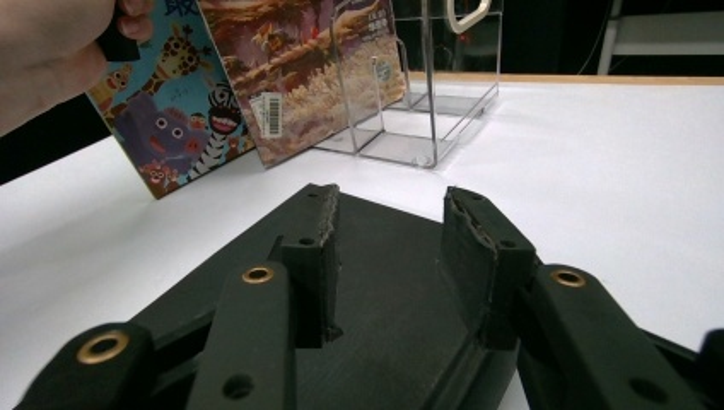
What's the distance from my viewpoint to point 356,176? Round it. 31 centimeters
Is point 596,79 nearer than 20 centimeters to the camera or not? nope
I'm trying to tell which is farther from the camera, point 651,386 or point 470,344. point 470,344
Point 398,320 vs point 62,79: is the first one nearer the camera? yep
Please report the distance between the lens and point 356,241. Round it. 19 centimeters
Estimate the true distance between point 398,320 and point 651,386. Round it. 10 centimeters
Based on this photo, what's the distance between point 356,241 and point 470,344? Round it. 8 centimeters
